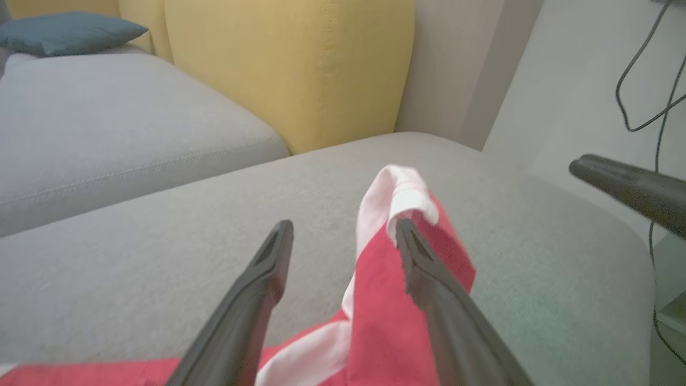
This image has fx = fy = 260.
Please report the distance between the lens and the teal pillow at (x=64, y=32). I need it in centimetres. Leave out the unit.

100.7

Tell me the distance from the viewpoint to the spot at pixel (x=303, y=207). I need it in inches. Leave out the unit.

12.0

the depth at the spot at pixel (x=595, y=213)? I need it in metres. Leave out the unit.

0.401

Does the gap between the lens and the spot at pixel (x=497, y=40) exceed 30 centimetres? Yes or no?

yes

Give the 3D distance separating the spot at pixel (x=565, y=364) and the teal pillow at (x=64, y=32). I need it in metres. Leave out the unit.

1.789

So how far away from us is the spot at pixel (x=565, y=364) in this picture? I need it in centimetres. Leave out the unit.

20.3

